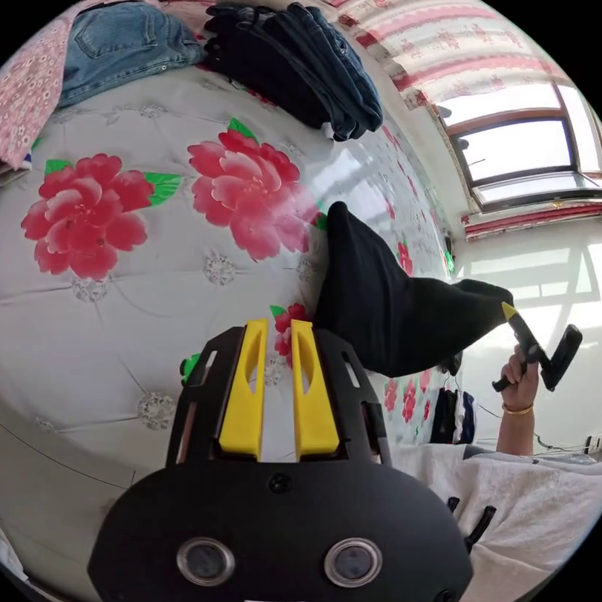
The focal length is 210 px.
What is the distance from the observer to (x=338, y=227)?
314mm

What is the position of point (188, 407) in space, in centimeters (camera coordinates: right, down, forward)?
(-4.1, 3.9, 6.3)

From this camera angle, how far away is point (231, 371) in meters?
0.080

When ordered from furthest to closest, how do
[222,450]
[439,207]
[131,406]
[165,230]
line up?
[439,207], [165,230], [131,406], [222,450]

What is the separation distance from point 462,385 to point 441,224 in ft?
4.878

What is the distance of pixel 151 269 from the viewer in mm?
151

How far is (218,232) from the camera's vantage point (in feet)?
0.664

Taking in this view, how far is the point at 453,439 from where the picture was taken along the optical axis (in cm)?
65.4

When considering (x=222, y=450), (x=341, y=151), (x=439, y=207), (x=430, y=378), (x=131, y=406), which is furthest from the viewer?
(x=439, y=207)

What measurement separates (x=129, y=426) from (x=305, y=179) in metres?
0.399

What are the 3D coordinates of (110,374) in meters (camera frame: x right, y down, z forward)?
(-0.145, 0.053, 0.110)

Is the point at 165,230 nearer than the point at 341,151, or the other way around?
the point at 165,230

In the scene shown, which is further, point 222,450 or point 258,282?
point 258,282

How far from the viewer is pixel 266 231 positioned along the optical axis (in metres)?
0.245

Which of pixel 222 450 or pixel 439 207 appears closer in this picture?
pixel 222 450

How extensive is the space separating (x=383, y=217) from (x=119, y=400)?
2.158ft

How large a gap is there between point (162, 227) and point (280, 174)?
197mm

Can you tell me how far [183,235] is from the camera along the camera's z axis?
0.176m

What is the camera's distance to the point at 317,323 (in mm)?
269

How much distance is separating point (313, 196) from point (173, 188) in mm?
222

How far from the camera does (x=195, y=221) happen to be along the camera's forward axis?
7.33 inches

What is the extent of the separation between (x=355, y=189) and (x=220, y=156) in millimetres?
344

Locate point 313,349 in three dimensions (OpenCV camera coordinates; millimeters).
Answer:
(6, 23, 98)
